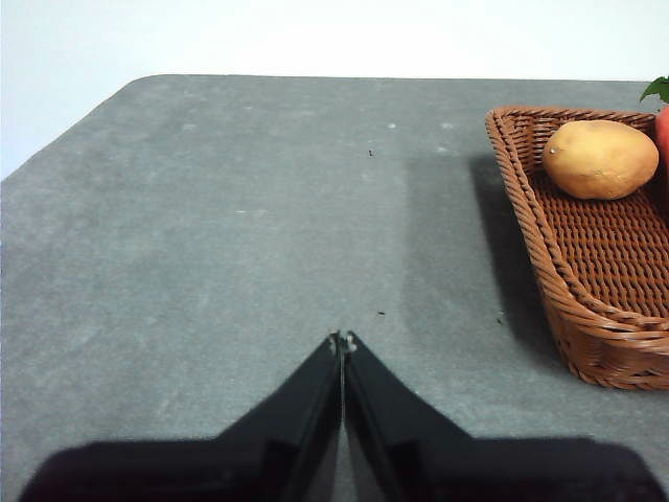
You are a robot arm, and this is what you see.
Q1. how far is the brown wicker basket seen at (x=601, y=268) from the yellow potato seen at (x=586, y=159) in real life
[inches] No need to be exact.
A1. 3

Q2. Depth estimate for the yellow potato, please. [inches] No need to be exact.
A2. 14

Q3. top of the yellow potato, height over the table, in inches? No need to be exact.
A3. 3

